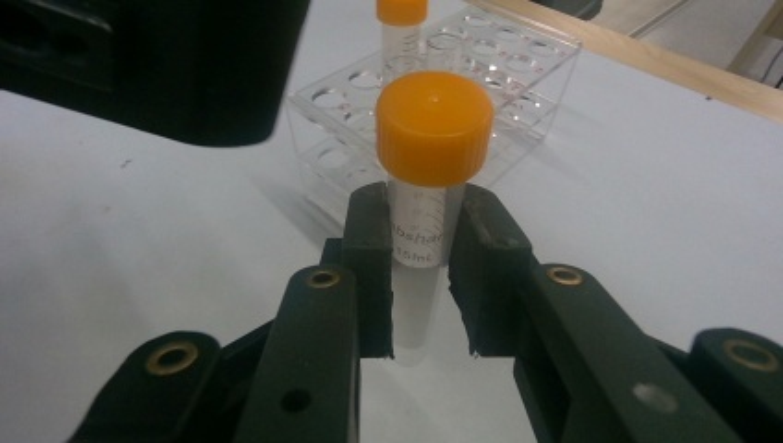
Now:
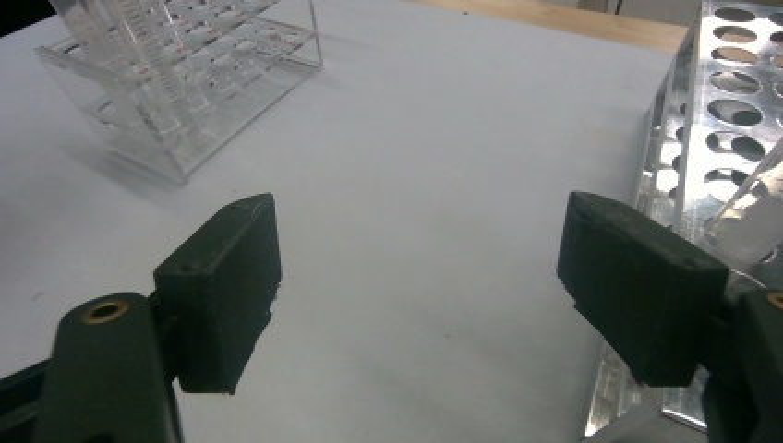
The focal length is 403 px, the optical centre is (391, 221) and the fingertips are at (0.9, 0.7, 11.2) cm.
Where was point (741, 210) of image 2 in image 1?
out of view
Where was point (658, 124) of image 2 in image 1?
out of view
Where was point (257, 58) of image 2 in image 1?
[496, 128]
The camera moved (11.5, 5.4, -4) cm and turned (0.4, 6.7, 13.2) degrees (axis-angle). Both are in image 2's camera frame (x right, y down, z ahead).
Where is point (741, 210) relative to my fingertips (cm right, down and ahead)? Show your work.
In image 1: out of view, so can't triangulate
Depth by eye ≈ 11.2 cm
Right of the camera ≈ 9.9 cm
Down from the camera ≈ -0.3 cm
Offset = (right, down, depth) − fingertips = (9.9, -0.3, 11.2) − (0.9, 0.7, 11.2) = (9.0, -1.0, 0.0) cm
Between the fingers? no
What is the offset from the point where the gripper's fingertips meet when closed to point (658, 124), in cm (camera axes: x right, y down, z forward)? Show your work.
In image 1: out of view, so can't triangulate
Depth by eye ≈ 25.0 cm
Right of the camera ≈ 16.8 cm
Down from the camera ≈ -6.1 cm
Offset = (right, down, depth) − fingertips = (16.8, -6.1, 25.0) − (0.9, 0.7, 11.2) = (15.9, -6.8, 13.8) cm
Between the fingers? no
